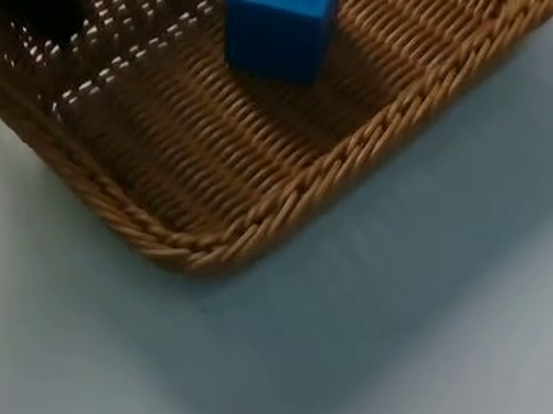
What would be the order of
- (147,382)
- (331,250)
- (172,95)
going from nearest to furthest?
(147,382)
(331,250)
(172,95)

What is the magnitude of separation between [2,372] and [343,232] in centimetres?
17.7

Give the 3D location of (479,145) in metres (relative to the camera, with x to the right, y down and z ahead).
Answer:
(0.104, -0.032, 0.495)

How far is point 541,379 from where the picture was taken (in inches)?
16.53

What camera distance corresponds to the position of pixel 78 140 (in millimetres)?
485

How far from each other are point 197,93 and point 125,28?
56mm

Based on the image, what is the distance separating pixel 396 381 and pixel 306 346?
43mm

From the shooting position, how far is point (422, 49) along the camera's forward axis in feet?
1.716

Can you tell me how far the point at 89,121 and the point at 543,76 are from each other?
246mm

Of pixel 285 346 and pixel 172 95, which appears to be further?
pixel 172 95

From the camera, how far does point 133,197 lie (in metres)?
0.465

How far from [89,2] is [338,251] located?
0.187 metres

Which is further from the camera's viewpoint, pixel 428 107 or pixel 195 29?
pixel 195 29

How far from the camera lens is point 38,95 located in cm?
49.1

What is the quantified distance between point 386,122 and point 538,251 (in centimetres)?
10.4

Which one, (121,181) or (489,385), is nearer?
(489,385)

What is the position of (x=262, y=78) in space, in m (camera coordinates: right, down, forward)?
(-0.008, -0.070, 0.508)

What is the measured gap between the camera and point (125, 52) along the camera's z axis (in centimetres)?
51.8

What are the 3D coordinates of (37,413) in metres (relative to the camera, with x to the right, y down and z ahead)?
(-0.106, 0.092, 0.404)

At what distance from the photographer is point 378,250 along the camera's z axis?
45.7cm

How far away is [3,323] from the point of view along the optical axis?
42.9cm

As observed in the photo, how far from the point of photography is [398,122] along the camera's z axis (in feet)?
1.365

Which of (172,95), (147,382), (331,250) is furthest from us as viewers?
(172,95)
